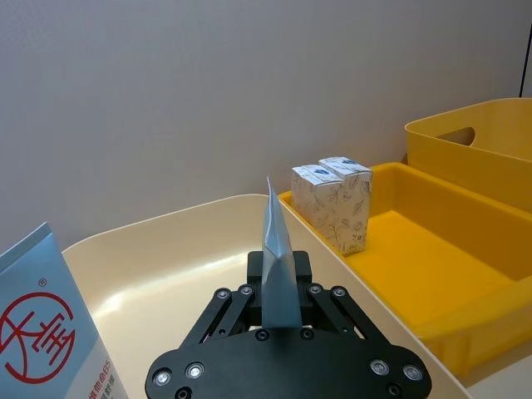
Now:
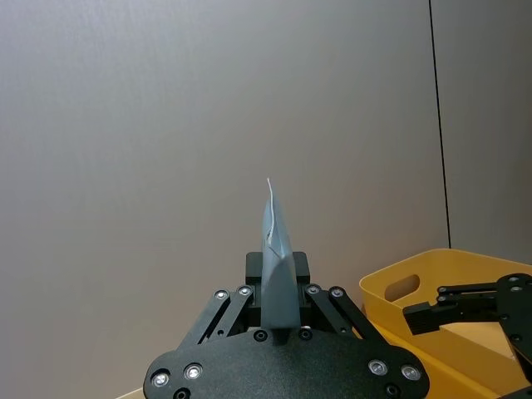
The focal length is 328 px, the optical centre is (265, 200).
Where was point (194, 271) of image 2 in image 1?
[213, 94]
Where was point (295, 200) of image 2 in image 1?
[337, 14]
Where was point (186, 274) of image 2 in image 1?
[204, 97]
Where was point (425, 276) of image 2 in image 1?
[482, 130]
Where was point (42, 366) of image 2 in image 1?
[59, 184]
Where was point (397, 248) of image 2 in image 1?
[454, 93]
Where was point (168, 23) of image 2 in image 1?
out of view
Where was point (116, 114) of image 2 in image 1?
out of view
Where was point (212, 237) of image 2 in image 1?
[234, 53]
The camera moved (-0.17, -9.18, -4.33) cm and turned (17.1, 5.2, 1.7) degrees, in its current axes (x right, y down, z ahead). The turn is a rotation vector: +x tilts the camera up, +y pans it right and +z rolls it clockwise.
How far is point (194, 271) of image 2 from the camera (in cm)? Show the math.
Same point in image 1: (213, 94)
Lens distortion: small
Corrected for the turn = (213, 94) rotated by (-17.1, -5.2, -1.7) degrees = (183, 196)
Shift in y = 196 - 271 = -75 px
Pixels from centre = 196 - 200 = -4 px
Depth = (focal length · move down - pixels from centre · move ahead) / shift = (328 · (-9.18) - (-4) · (-4.33)) / (-75) = (-3011.04 - 17.32) / (-75) = -3028.36 / (-75) = 40.4 cm
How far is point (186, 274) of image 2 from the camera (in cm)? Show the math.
Same point in image 1: (204, 97)
Lens distortion: small
Corrected for the turn = (204, 97) rotated by (-17.1, -5.2, -1.7) degrees = (174, 199)
Shift in y = 199 - 274 = -75 px
Pixels from centre = 199 - 200 = -1 px
Depth = (focal length · move down - pixels from centre · move ahead) / shift = (328 · (-9.18) - (-1) · (-4.33)) / (-75) = (-3011.04 - 4.33) / (-75) = -3015.37 / (-75) = 40.2 cm
